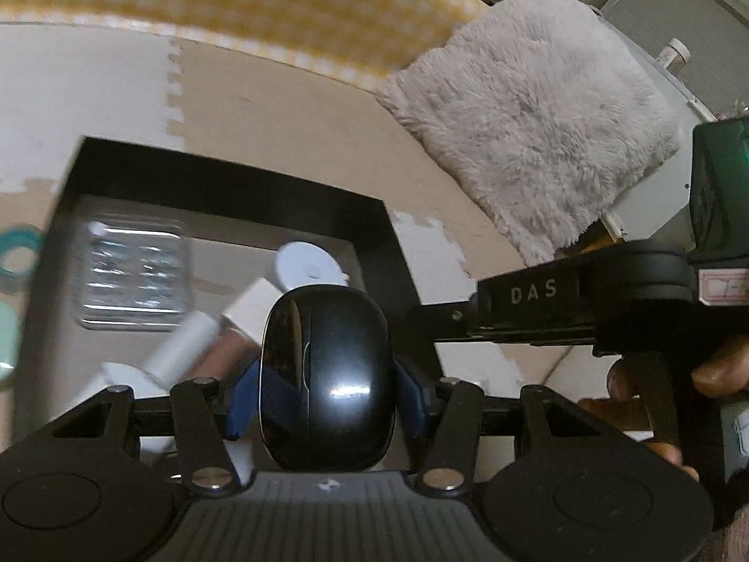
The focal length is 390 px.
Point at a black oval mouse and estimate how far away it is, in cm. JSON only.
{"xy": [327, 388], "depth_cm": 12.3}
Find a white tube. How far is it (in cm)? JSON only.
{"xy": [184, 347], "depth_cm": 18.2}
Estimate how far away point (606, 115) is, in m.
0.385
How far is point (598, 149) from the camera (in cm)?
40.5
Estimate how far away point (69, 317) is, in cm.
18.0
